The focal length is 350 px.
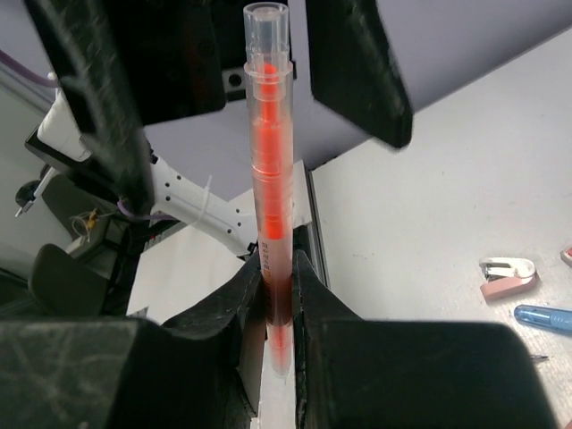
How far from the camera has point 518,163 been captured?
53.0cm

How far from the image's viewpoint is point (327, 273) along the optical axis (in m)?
0.633

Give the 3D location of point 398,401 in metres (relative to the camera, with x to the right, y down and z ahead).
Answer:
(0.009, 0.016, 0.030)

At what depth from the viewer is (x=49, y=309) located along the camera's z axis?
161.4cm

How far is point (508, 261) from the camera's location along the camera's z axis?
44.1 cm

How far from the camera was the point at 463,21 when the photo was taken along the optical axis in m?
0.630

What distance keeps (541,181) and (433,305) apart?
234mm

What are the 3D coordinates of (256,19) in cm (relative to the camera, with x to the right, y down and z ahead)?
(-0.8, -4.1, 7.5)

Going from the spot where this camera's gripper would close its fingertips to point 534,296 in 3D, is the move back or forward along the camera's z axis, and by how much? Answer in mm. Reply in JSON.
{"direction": "forward", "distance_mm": 279}

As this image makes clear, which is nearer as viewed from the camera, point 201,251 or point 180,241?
point 201,251

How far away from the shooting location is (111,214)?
2.534m

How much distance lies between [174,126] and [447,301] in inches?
24.46

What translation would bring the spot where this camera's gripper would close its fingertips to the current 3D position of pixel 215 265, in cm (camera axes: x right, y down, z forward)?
(-17.7, 10.7, 67.3)

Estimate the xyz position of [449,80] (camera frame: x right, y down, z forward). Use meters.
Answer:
(0.319, -0.269, 0.714)

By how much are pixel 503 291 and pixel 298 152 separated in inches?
20.50

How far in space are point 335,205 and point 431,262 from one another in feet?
0.778

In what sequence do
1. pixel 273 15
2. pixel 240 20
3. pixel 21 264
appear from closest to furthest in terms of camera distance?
pixel 273 15
pixel 240 20
pixel 21 264

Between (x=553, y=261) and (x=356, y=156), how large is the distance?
411 millimetres

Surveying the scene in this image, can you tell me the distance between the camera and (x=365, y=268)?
59.1cm

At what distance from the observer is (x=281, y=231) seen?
10.5cm

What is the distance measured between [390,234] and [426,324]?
0.584m

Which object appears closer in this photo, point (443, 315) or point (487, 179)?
point (443, 315)

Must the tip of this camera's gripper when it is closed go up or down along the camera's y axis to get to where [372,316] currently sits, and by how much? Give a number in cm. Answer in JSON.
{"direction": "down", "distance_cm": 14.2}

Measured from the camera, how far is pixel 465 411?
0.030 meters

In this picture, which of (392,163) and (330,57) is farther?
(392,163)

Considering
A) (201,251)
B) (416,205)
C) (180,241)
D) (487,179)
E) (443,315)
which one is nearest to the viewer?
(443,315)

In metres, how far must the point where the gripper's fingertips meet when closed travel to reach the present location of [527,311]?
0.402
